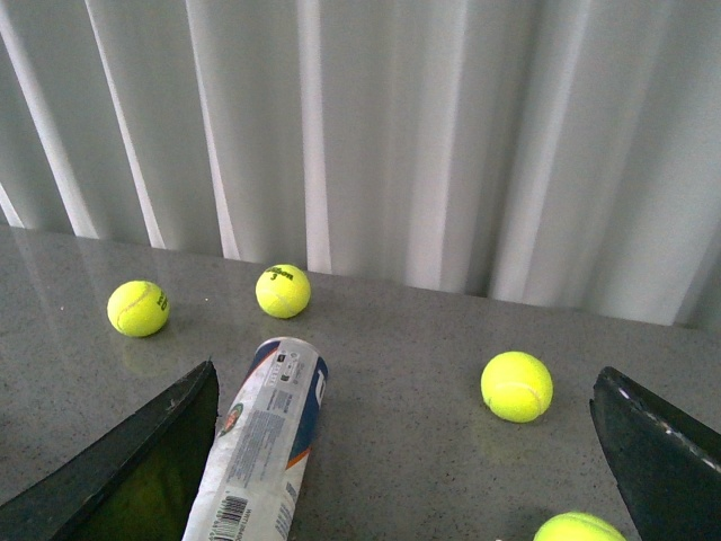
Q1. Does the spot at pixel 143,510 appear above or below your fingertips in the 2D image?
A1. below

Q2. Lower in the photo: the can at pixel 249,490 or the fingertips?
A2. the can at pixel 249,490

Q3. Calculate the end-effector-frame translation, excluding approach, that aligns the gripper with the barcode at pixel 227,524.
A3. 0.094 m left, 0.211 m down

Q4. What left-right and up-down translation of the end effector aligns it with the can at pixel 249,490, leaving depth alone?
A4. 0.085 m left, 0.212 m down

